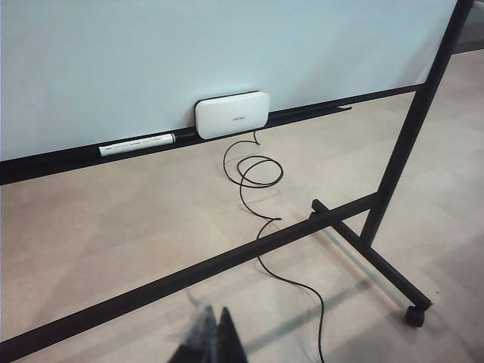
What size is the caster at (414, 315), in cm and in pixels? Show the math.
Actual size ≈ 6.2 cm
Edges: (414, 306), (414, 327)
Apparent size = 327 - 306 = 21 px
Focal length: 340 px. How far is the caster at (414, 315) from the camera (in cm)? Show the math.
Distance from the camera = focal length × actual size / apparent size = 340 × 6.2 / 21 = 100.4 cm
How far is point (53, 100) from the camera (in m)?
0.425
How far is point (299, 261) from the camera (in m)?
1.231
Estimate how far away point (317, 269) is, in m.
1.208
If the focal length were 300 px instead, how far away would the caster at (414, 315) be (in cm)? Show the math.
Distance from the camera = focal length × actual size / apparent size = 300 × 6.2 / 21 = 88.6 cm
